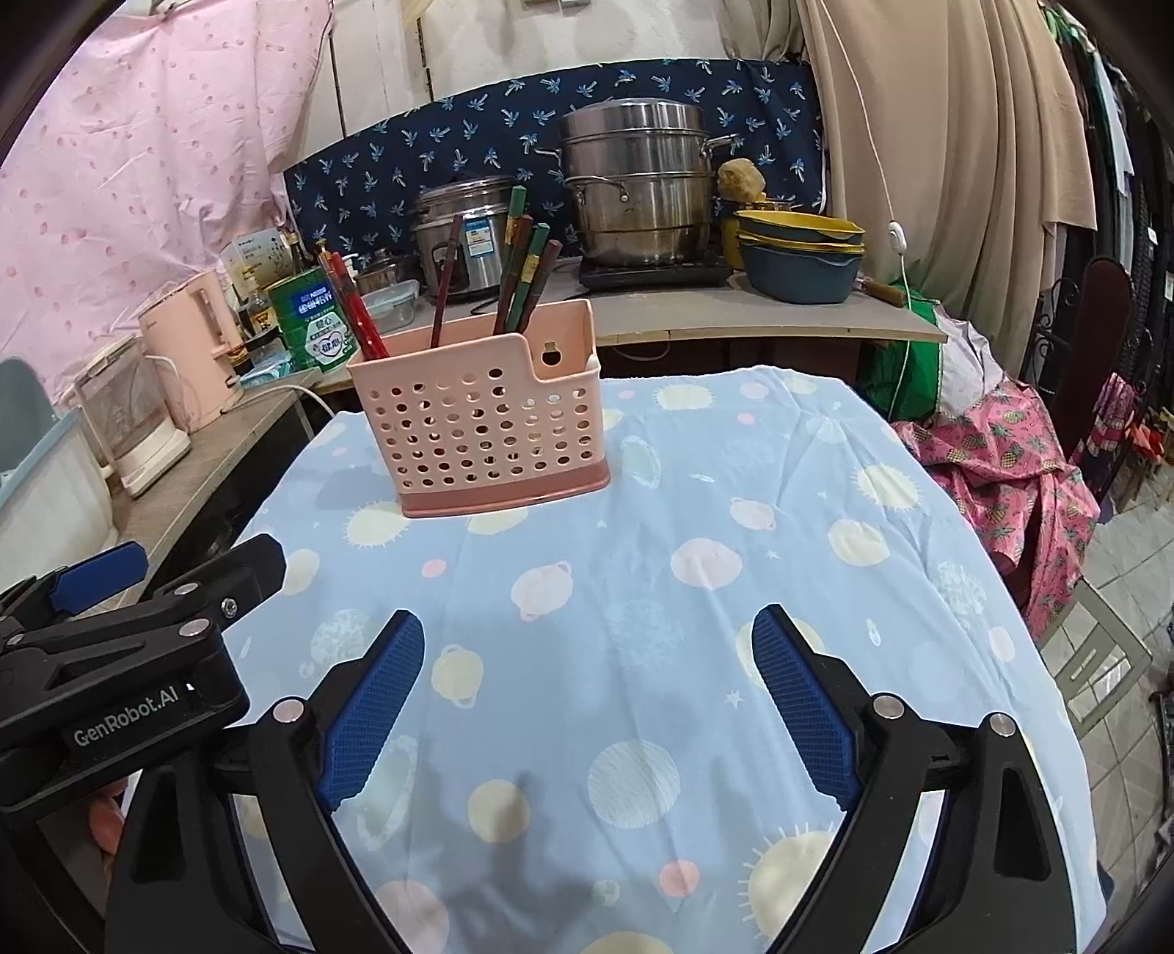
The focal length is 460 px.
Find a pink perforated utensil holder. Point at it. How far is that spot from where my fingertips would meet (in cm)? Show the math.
Where the fingertips would meet: pixel (594, 618), depth: about 12.9 cm
Pink perforated utensil holder: pixel (483, 422), depth: about 32.9 cm
Ahead = object depth - fingertip depth = 32.9 - 12.9 = 20.0 cm
Right of the fingertips: about -8.0 cm
Down from the fingertips: about -8.9 cm
Straight-line distance = sqrt(ahead^2 + right^2 + down^2) = sqrt(20.0^2 + (-8.0)^2 + (-8.9)^2) = 23.3 cm
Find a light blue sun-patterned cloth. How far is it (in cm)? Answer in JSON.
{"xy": [588, 773], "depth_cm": 20.2}
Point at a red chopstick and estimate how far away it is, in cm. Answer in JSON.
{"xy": [450, 249], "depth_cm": 31.3}
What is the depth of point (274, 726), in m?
0.059
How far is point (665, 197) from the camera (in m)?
0.658
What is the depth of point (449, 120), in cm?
81.0
